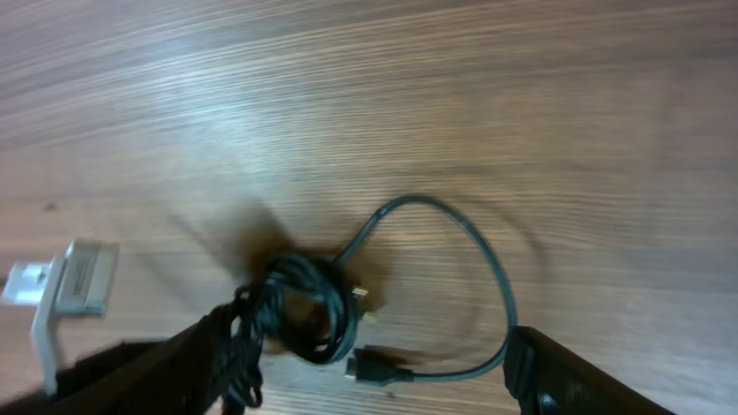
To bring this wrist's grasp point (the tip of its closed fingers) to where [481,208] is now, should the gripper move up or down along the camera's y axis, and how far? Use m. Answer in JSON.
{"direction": "up", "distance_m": 0.034}

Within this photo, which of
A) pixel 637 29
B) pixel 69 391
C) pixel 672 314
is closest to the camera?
pixel 69 391

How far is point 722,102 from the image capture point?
0.644 feet

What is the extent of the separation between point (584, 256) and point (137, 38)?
35.5cm

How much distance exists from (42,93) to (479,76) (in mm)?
365

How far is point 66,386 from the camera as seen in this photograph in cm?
16.9

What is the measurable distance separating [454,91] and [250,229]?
7.14 inches

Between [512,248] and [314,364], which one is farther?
[314,364]

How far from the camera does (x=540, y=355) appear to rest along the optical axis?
8.1cm

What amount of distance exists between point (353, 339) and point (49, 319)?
17.6cm

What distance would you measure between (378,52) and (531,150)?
0.371 feet

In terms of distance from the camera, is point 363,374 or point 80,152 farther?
point 80,152

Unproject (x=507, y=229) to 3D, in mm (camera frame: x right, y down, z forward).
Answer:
(92, 15, 240)

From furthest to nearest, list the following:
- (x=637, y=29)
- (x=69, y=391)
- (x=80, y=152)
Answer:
(x=80, y=152), (x=637, y=29), (x=69, y=391)

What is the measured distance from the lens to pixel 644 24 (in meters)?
0.199

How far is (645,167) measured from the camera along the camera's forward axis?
212 mm

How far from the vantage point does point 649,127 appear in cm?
20.7

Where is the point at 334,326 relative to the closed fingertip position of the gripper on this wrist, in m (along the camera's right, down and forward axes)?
(-0.021, 0.047, 0.161)

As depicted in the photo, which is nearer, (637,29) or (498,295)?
(637,29)

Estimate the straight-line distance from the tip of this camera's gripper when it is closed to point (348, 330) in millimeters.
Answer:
172

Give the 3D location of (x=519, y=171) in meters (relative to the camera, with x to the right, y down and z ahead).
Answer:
(0.095, -0.022, 0.231)

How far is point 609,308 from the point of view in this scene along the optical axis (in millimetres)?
232

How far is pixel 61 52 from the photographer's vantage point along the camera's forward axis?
1.014 ft

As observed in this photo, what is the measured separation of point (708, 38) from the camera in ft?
0.632

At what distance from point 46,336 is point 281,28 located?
22.5cm

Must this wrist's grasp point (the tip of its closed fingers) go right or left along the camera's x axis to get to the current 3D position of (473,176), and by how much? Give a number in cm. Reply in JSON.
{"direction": "right", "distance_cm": 6.9}

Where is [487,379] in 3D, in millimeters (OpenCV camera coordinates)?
(87, 123, 265)
